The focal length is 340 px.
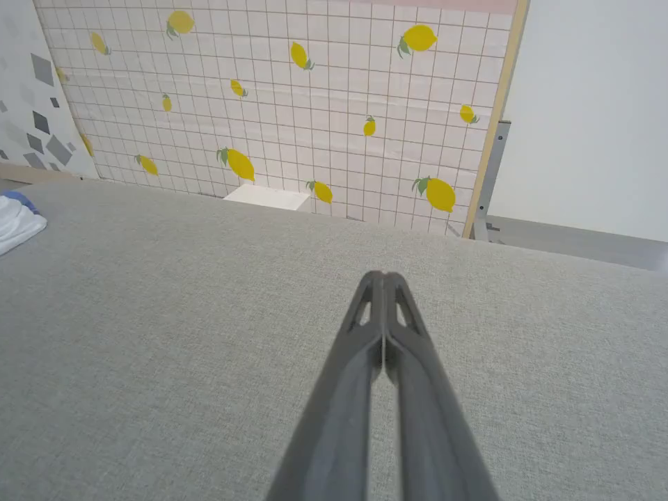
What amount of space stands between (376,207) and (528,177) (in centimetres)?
46.2

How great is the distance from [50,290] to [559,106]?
107.2 centimetres

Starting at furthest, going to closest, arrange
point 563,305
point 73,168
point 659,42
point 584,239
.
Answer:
point 73,168, point 584,239, point 659,42, point 563,305

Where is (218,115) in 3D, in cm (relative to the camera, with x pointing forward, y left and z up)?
(97.3, 31.2, 37.2)

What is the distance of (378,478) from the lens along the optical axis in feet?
0.639

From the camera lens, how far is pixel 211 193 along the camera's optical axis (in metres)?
1.124

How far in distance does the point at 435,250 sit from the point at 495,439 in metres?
0.223

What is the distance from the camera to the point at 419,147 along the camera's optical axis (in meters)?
0.840

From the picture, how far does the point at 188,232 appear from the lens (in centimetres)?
42.2

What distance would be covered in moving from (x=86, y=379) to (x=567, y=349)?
0.369 m

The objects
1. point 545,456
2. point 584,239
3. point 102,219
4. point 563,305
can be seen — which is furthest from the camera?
point 584,239

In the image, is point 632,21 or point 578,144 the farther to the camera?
point 578,144

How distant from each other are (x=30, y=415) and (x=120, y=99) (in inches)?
41.90

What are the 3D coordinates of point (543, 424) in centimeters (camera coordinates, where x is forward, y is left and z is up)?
(21.5, -14.0, -11.7)

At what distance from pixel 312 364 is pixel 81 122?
4.175 ft

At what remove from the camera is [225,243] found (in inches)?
15.84

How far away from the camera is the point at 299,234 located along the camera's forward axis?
0.422m

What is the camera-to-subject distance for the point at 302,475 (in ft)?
0.170

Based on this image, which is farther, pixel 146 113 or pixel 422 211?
pixel 146 113

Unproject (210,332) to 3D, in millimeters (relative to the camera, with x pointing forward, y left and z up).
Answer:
(288, 98, -66)

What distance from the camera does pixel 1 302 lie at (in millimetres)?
325

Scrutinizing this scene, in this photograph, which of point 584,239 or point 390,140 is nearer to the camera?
point 390,140

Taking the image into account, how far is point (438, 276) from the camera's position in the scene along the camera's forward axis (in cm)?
35.1
